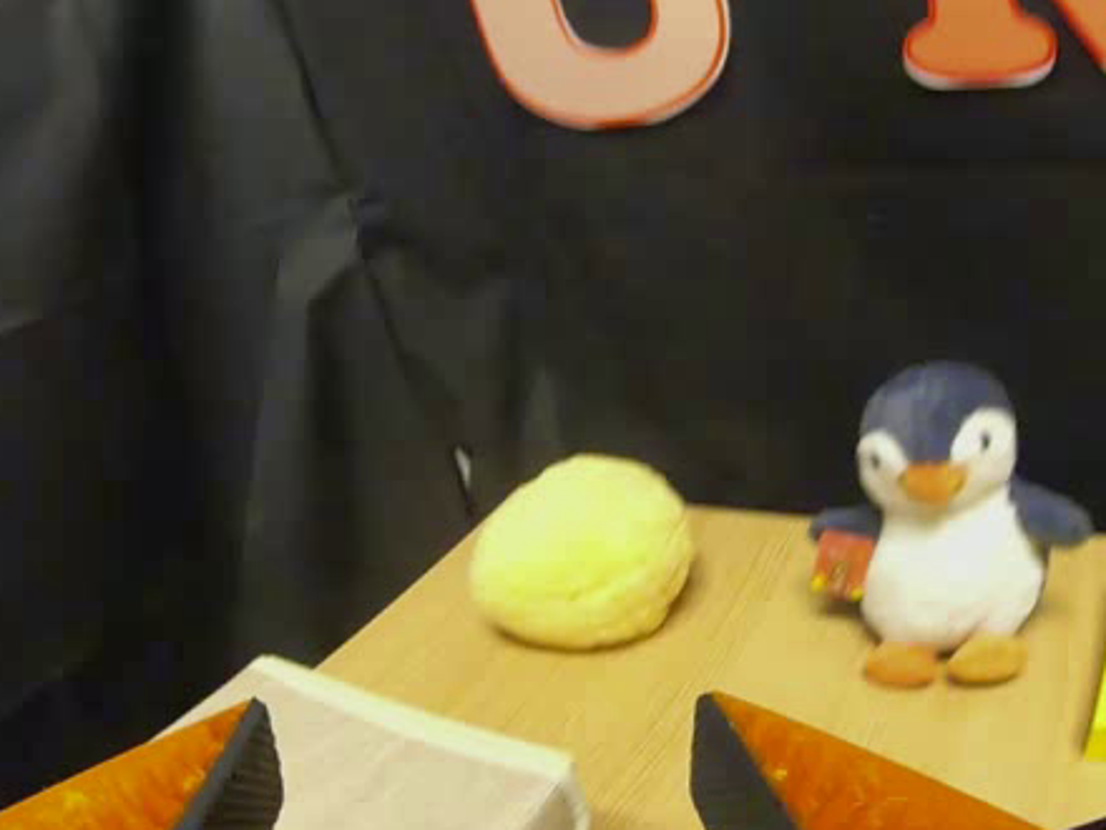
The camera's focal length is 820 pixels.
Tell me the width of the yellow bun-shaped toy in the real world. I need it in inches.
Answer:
The estimated width of the yellow bun-shaped toy is 6.5 in.
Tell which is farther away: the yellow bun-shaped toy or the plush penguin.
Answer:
In this photo, of the yellow bun-shaped toy and the plush penguin, the more distant one is the yellow bun-shaped toy.
